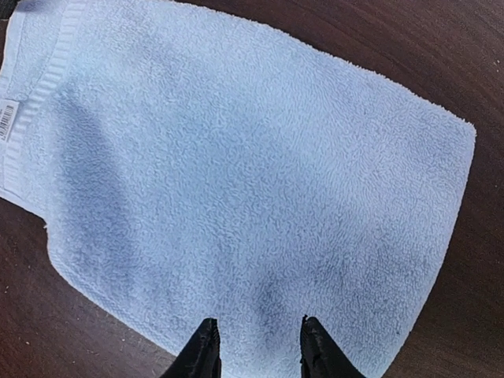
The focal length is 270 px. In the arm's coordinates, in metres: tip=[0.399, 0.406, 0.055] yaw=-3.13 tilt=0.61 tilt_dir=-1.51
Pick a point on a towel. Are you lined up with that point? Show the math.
Towel: pixel (214, 168)
Spot straight below the gripper: (261, 317)
Offset right in the picture ≈ -0.020 m
Offset up in the picture ≈ 0.068 m
Picture right, in the arm's axes = (cos(yaw), sin(yaw)) = (cos(-3.13), sin(-3.13)) = (-1.000, -0.012)
Picture up, in the arm's axes = (-sin(yaw), cos(yaw)) = (0.012, -1.000)
Move = offset right * picture right + offset up * picture up = -0.020 * (-1.000, -0.012) + 0.068 * (0.012, -1.000) = (0.021, -0.068) m
Target = tip + move = (0.399, 0.406) + (0.021, -0.068) = (0.420, 0.338) m
Length of the move = sqrt(0.021^2 + (-0.068)^2) = 0.071 m
Lined up (within 0.02 m)? 0.071 >= 0.02, so no
